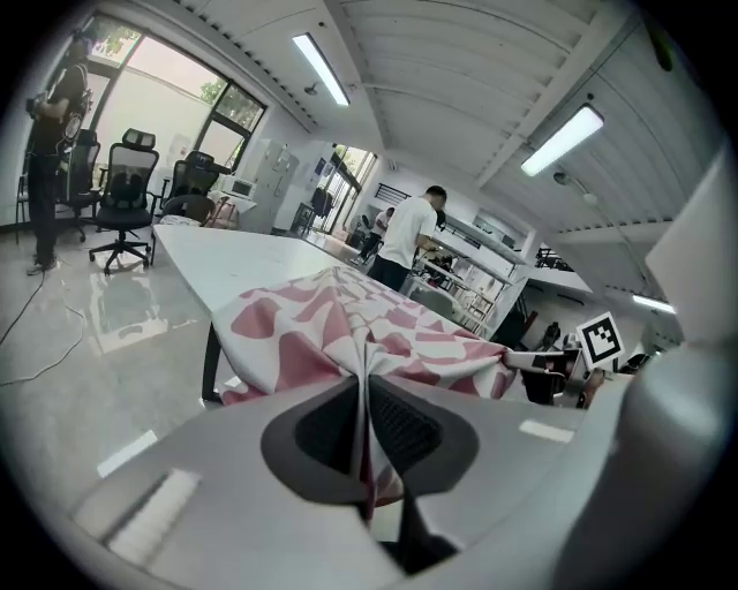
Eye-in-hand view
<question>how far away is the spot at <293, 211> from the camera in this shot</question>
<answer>About 3.77 m.</answer>
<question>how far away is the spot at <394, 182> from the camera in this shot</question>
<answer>About 5.64 m.</answer>
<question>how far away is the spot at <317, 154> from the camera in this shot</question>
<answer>About 3.89 m.</answer>
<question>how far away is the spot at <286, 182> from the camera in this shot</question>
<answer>About 3.11 m.</answer>
